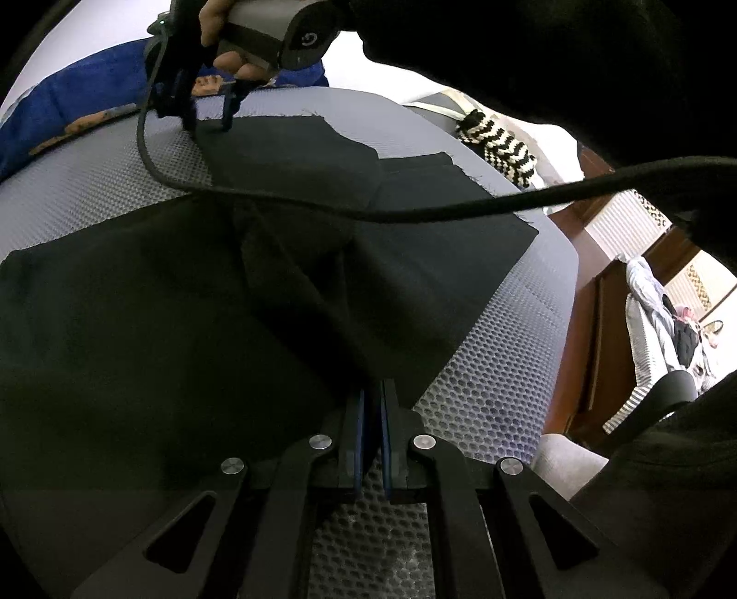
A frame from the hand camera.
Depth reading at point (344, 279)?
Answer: Depth: 167 mm.
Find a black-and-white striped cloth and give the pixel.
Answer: (502, 148)
